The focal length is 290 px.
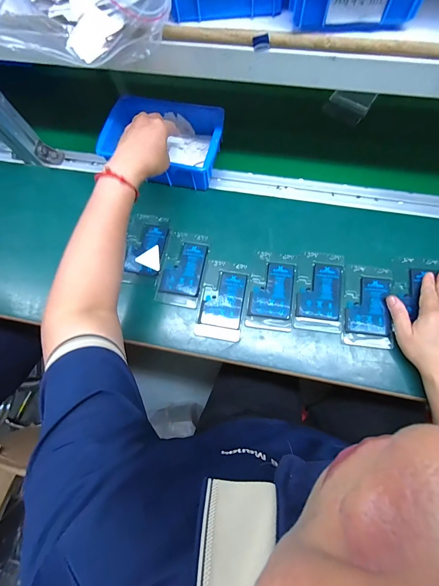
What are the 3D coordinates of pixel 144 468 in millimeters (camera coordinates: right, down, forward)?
(-53, 123, 200)

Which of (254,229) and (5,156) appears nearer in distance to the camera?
(254,229)

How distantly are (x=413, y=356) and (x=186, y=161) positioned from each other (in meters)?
0.468

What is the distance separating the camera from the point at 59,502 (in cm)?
17.5

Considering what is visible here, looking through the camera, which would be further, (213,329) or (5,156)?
(5,156)

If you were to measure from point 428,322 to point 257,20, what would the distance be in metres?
0.423

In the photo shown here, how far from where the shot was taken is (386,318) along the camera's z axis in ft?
1.444

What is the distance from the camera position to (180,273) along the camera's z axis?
0.481m

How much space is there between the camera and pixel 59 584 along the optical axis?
5.79 inches

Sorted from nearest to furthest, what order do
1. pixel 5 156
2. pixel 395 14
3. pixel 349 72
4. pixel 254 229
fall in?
1. pixel 395 14
2. pixel 349 72
3. pixel 254 229
4. pixel 5 156

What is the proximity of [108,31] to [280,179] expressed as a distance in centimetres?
32.1

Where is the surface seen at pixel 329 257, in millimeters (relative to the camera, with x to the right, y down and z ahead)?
(180, -57, 465)

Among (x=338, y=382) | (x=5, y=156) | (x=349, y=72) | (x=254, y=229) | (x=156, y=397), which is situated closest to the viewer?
(x=349, y=72)

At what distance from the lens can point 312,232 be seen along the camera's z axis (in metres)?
0.479

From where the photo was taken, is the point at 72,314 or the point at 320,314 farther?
the point at 320,314

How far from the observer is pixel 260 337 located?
449mm

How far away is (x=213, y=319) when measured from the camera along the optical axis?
18.15 inches

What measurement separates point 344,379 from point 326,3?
44.3cm

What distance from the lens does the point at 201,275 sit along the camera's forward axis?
0.476 metres

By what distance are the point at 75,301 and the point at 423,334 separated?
0.450m

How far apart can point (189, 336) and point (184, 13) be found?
40.1 centimetres

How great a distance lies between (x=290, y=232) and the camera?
1.585 feet

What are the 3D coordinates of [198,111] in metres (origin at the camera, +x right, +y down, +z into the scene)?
(-0.037, -0.325, 0.513)
